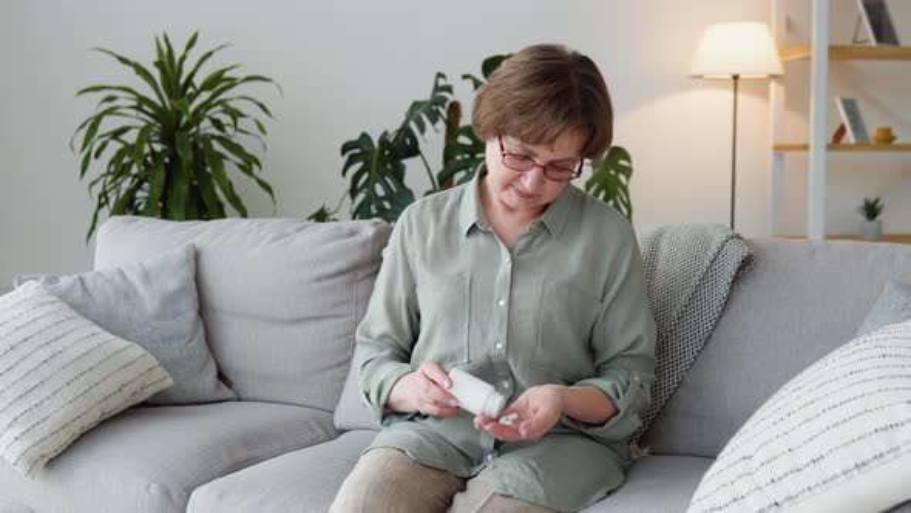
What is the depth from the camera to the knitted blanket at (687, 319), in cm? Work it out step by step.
Edges: (644, 233), (640, 440)
Actual size across the view ≈ 36.1 cm
Size in the image = √((644 - 640)² + (440 - 233)²) = 207 px
Focal length ≈ 1170 px
Depth = focal length · actual size / size in the image = 1170 · 36.1 / 207 = 204.0 cm
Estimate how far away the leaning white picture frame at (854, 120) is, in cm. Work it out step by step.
Edges: (845, 97), (860, 143)
Actual size across the view ≈ 17.7 cm
Size in the image = √((860 - 845)² + (143 - 97)²) = 48 px
Depth = focal length · actual size / size in the image = 1170 · 17.7 / 48 = 431.4 cm
